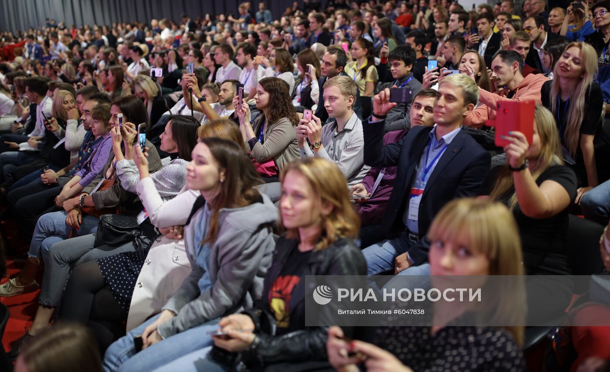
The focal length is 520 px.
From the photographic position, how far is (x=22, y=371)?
141cm

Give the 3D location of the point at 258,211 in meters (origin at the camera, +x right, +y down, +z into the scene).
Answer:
(-0.18, 0.10, 1.95)

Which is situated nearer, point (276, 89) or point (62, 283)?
point (62, 283)

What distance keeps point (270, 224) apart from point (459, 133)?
3.02 feet

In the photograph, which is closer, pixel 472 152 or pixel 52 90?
pixel 472 152

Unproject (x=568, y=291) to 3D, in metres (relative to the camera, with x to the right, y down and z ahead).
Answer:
(0.94, 0.38, 1.85)

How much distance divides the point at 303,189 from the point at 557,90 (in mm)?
2118

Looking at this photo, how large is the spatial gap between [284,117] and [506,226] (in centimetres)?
239

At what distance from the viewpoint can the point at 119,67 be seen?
5809 mm

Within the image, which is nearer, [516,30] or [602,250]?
[602,250]

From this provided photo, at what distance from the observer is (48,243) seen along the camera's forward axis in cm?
319

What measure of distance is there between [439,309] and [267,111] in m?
2.40

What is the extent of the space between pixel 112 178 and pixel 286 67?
9.91ft

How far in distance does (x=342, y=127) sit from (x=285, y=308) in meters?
1.70

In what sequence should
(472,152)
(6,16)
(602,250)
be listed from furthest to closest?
(6,16), (472,152), (602,250)

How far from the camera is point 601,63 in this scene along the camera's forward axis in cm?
407

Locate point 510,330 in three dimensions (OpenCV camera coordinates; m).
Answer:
(0.52, 0.37, 1.33)

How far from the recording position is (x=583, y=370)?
1.42m

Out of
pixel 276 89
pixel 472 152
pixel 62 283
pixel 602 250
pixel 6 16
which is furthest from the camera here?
pixel 6 16

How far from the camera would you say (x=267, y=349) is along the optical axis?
1587 millimetres

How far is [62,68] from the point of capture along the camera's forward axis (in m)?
8.02

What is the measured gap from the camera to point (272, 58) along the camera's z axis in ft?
19.3

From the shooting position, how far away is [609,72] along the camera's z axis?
12.1 feet
